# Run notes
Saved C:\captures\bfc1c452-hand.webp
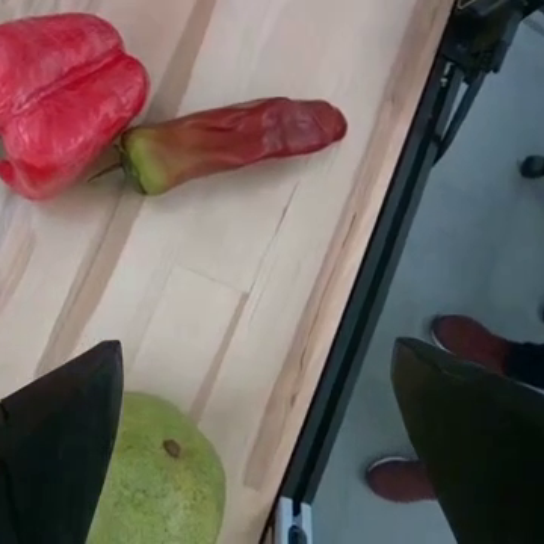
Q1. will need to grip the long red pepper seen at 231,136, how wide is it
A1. about 3.1 cm

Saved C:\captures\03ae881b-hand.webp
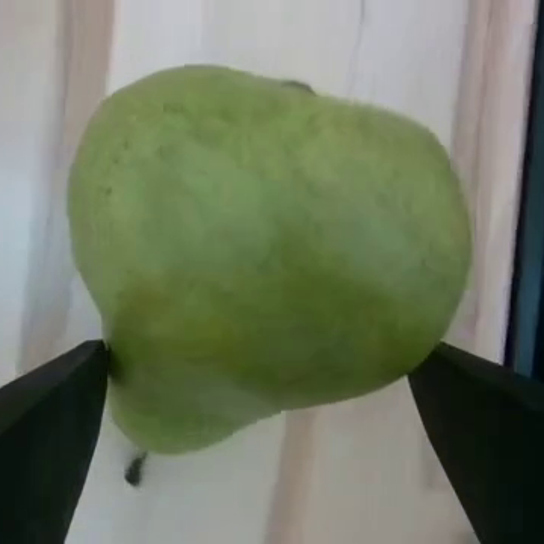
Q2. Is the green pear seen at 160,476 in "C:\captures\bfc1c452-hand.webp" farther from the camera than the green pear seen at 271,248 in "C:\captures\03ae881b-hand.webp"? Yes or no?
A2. yes

